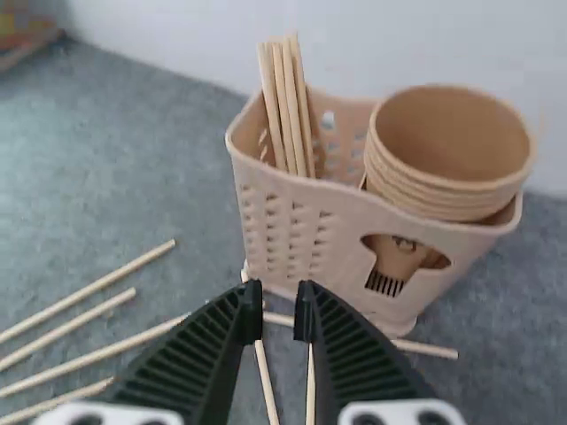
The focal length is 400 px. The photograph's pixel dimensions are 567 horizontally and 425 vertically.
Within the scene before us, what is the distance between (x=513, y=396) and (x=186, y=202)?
0.31 meters

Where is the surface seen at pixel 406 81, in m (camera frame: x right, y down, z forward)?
(0.109, -0.126, 0.382)

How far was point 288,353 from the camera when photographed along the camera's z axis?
301mm

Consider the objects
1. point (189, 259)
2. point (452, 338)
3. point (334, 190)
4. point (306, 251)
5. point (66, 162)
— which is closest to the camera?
point (334, 190)

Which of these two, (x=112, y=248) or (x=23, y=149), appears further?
(x=23, y=149)

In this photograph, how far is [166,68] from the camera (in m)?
0.50

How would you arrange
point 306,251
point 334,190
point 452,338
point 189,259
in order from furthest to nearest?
point 189,259 → point 452,338 → point 306,251 → point 334,190

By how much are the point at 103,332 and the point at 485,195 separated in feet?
0.92

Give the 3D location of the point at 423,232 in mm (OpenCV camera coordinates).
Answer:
(63, 9, 190)

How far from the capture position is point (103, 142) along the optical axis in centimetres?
41.8

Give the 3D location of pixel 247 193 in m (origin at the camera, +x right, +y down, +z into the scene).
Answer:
(-0.025, -0.011, 0.226)

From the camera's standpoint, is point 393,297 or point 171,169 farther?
point 171,169

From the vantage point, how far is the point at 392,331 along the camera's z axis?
0.31 meters

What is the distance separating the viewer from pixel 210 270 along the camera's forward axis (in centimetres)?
33.7

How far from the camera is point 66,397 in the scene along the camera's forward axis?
27.6cm

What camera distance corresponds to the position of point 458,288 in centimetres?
34.0

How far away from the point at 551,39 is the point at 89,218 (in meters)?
0.41

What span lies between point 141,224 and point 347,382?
0.32m

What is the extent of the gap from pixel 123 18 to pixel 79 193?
0.738ft

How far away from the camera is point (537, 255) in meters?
0.36

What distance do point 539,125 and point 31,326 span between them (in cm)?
45.6

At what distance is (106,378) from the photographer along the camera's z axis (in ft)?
0.94

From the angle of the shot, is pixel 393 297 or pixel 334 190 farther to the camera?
pixel 393 297
